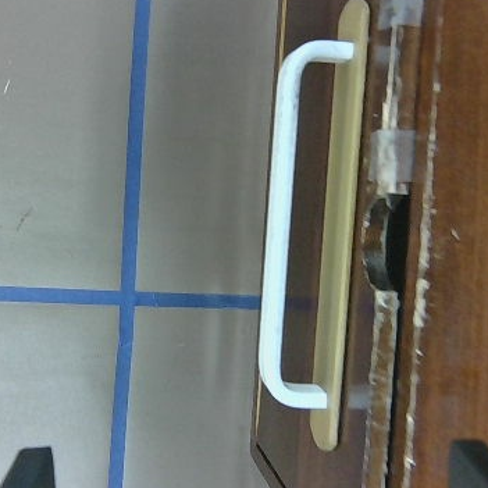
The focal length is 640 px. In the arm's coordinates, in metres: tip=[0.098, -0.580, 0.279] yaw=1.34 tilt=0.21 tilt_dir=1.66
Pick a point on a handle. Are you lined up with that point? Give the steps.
Handle: pixel (302, 396)
Where the gripper would land: (136, 292)
Error right in the image ≈ 0.060 m
Error up in the image ≈ -0.029 m
Image right, in the arm's axes = (cos(yaw), sin(yaw)) = (cos(1.34), sin(1.34)) = (0.229, 0.973)
Image up, in the arm's axes = (-sin(yaw), cos(yaw)) = (-0.973, 0.229)
Move = error right * image right + error up * image up = 0.060 * (0.229, 0.973) + (-0.029) * (-0.973, 0.229) = (0.042, 0.052) m
Target = tip + move = (0.098, -0.580) + (0.042, 0.052) = (0.140, -0.528) m
Length of the move = sqrt(0.042^2 + 0.052^2) = 0.067 m
Lined up (within 0.02 m)? 0.067 >= 0.02, so no
